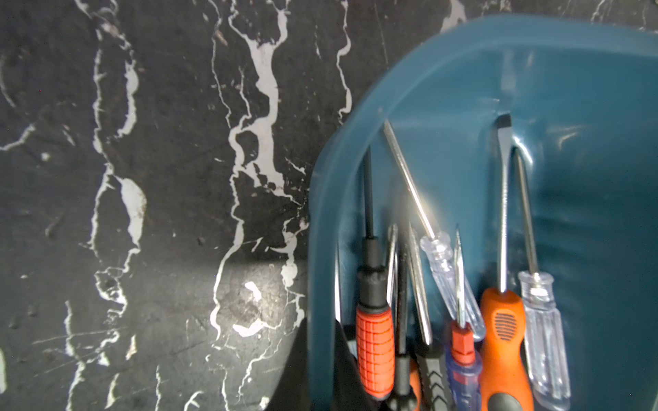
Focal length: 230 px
3D distance between the spot at pixel 541,122 and the spot at pixel 76,364 (mm): 248
depth to the spot at pixel 76,364 (mm): 105
point-to-point distance the spot at pixel 112,186–the spot at pixel 189,36 (mm): 66
farther from lens, the spot at pixel 112,186 or the spot at pixel 392,268: spot at pixel 392,268
